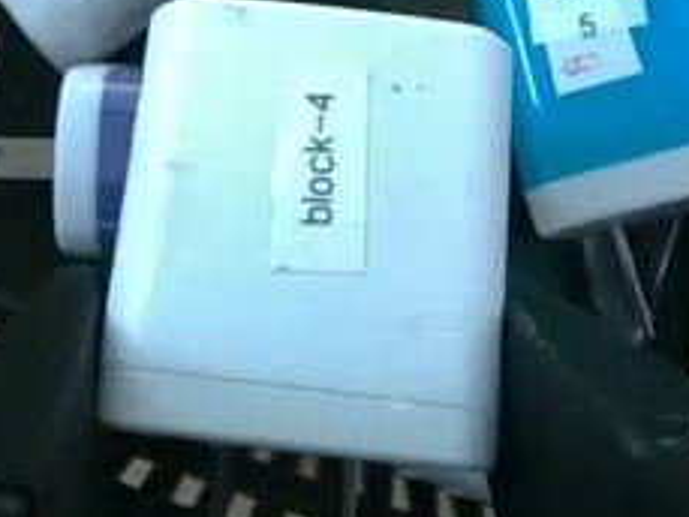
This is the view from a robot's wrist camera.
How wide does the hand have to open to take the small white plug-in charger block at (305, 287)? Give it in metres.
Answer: 0.036
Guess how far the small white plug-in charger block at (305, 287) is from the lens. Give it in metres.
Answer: 0.089
